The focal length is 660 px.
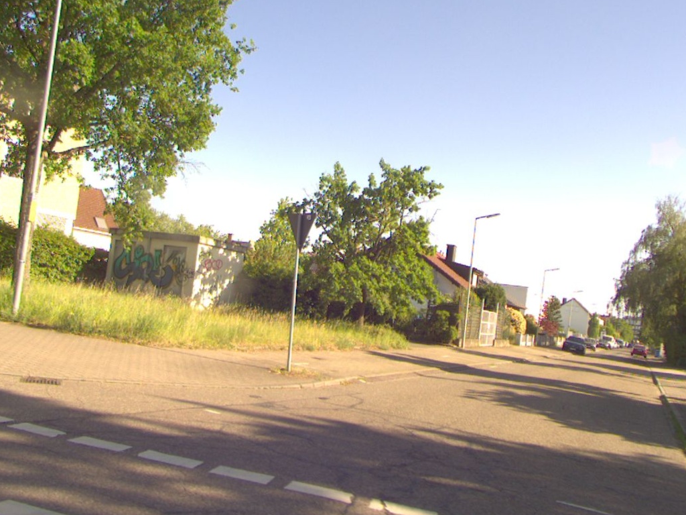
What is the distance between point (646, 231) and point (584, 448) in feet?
210

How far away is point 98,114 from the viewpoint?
18.1 m

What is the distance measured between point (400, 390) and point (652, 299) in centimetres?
5247

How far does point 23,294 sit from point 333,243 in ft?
41.3

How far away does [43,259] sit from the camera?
24.7 meters

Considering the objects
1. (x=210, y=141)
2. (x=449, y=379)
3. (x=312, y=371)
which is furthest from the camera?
(x=210, y=141)

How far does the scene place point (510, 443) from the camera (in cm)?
872

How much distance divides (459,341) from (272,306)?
1199 centimetres

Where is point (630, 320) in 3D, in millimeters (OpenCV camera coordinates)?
(28702, 6167, 67701)

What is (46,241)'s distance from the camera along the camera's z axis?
24766 millimetres

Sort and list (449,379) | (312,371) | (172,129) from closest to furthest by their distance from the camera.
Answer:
1. (312,371)
2. (449,379)
3. (172,129)

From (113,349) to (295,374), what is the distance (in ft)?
11.2

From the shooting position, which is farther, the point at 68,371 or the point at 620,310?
the point at 620,310

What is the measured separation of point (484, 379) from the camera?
18703 millimetres

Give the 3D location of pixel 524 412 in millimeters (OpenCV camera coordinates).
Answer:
(3270, 2715, 12033)

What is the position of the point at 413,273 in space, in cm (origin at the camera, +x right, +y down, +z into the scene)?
(263, 59, 2537)

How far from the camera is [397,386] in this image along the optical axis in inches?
544

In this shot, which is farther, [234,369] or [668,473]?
[234,369]

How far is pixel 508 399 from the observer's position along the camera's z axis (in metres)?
13.7

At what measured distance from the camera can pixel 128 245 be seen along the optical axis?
27.1m

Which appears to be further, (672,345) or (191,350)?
(672,345)

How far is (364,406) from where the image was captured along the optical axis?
10.3 m

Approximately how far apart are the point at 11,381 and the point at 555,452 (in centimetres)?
708
